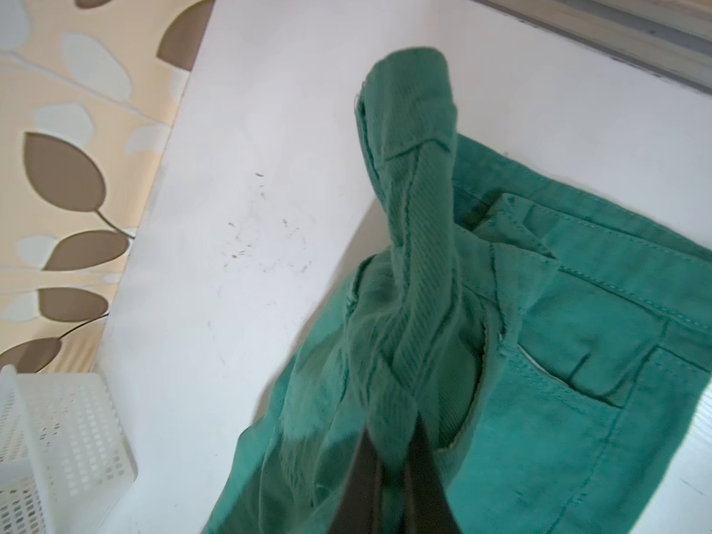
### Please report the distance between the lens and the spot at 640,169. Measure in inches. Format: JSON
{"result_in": 6.5}

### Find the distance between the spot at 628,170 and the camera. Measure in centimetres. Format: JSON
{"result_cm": 16.7}

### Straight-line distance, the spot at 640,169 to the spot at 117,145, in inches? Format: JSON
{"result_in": 23.6}

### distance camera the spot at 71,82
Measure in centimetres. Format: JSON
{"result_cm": 39.9}

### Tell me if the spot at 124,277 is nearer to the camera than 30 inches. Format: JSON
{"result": true}

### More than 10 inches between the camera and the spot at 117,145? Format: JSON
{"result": true}

